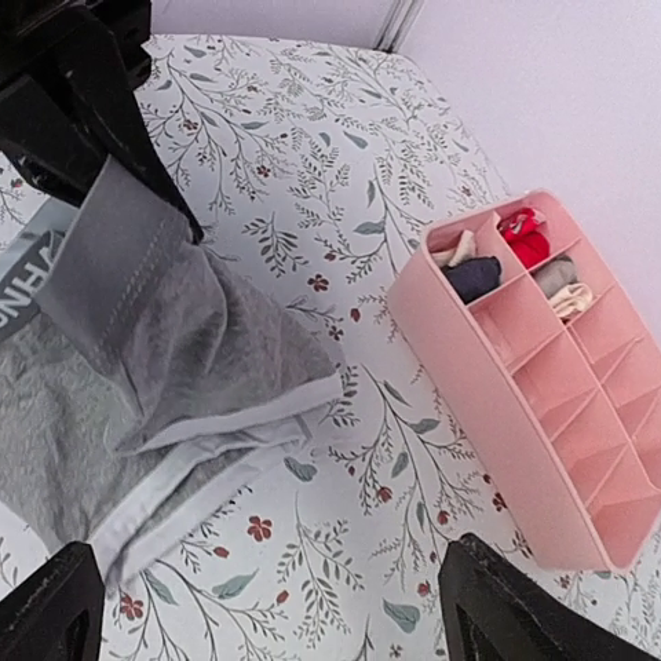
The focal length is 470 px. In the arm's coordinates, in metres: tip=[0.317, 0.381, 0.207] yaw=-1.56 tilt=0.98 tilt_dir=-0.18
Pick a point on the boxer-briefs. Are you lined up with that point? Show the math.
Boxer-briefs: pixel (50, 415)
Where the gripper would land if lowered straight down: (186, 568)
Gap right in the picture ≈ -0.091 m
Gap up in the picture ≈ 0.088 m
Picture right, in the arm's axes = (cos(yaw), sin(yaw)) = (cos(-1.56), sin(-1.56)) = (0.011, -1.000)
Picture up, in the arm's axes = (-sin(yaw), cos(yaw)) = (1.000, 0.011)
Move = gap right * picture right + gap up * picture up = -0.091 * (0.011, -1.000) + 0.088 * (1.000, 0.011) = (0.087, 0.092) m
Target = tip + move = (0.317, 0.381) + (0.087, 0.092) = (0.404, 0.473) m
Length of the move = sqrt(0.087^2 + 0.092^2) = 0.127 m
Lined up (within 0.02 m)? 0.127 >= 0.02, so no
